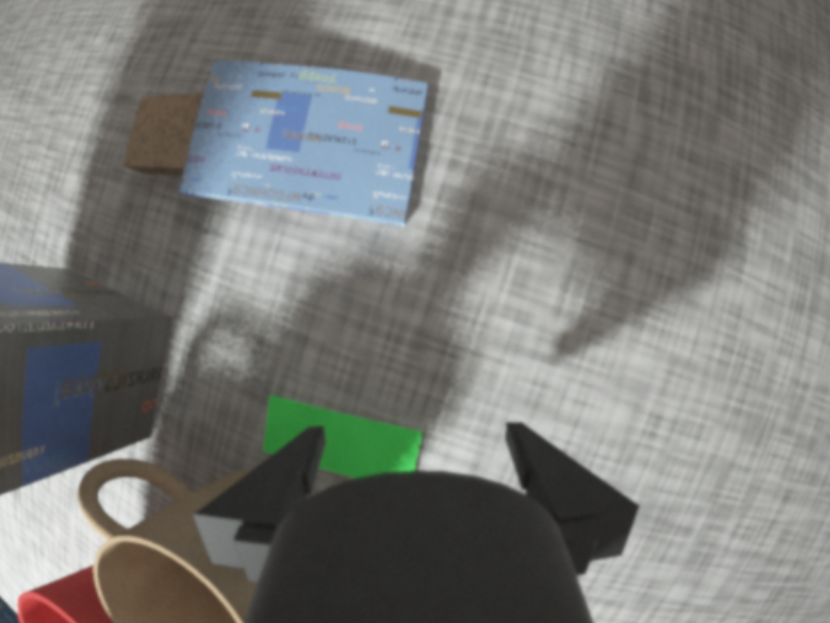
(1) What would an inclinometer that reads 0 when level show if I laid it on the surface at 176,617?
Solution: 88°
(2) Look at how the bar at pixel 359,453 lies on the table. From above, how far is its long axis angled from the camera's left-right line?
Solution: 10°
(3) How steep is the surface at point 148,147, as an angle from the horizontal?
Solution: 0°
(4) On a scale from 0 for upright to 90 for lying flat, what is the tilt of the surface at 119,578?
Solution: 1°
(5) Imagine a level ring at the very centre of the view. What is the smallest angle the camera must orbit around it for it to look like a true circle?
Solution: 7°
